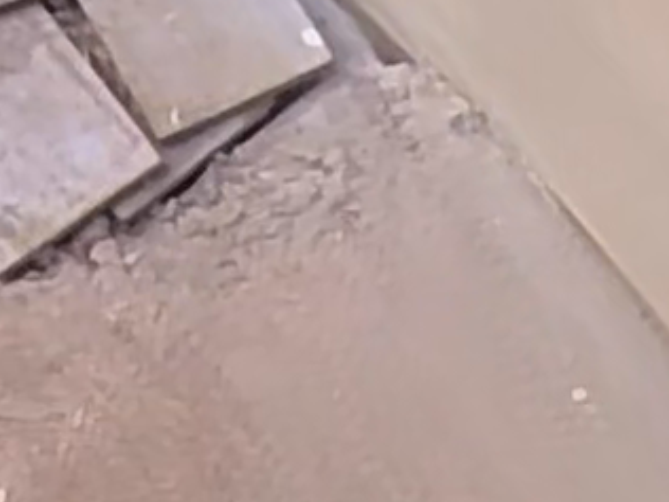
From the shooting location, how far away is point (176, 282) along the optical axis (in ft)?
2.099

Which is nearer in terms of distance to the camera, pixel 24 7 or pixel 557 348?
pixel 557 348

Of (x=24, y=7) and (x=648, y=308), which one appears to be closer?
(x=648, y=308)

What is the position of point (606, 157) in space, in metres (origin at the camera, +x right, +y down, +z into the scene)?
(0.109, -0.037, 0.594)

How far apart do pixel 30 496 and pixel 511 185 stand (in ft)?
0.775

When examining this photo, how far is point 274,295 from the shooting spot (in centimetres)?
63.0

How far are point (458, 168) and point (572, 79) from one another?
72mm

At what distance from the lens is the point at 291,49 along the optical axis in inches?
26.87

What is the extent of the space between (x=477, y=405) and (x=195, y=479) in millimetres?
116

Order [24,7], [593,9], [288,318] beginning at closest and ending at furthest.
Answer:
[593,9] < [288,318] < [24,7]

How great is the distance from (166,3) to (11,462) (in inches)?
8.79

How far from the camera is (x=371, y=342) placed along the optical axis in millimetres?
612

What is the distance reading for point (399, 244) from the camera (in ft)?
2.075

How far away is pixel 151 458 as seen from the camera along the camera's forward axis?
596 mm

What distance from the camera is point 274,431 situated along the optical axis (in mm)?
599

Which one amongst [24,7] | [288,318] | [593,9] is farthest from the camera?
[24,7]

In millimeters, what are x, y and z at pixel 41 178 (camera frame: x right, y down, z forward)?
(-127, -31, 659)

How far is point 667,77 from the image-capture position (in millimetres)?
537

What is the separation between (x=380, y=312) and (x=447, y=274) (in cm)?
3.3

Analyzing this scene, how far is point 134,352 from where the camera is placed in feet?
2.042

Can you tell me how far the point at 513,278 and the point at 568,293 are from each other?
0.024m

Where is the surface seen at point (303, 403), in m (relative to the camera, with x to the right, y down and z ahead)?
(-0.012, 0.061, 0.602)

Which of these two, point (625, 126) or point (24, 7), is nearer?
point (625, 126)
